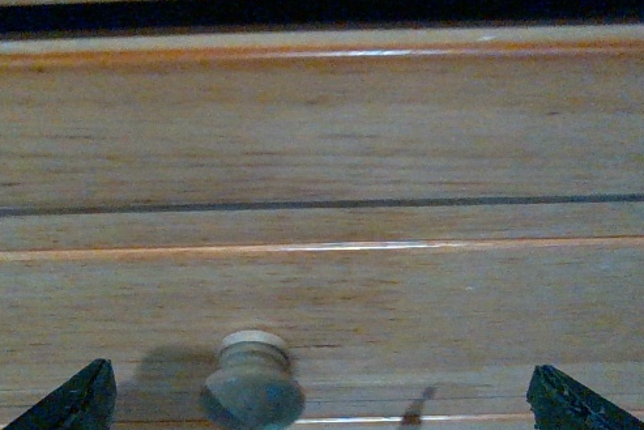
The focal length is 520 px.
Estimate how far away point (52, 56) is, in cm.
7.9
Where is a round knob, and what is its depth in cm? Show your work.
Position in the image: (252, 386)
Opposite edges: (217, 368), (303, 406)
Size in pixels = √((303 − 217)² + (406 − 368)²) = 94 px
True size ≈ 2.2 cm
Depth = focal length × true size ÷ size in pixels = 520 × 2.2 ÷ 94 = 12.2 cm
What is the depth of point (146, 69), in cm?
8.0
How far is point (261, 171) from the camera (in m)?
0.094
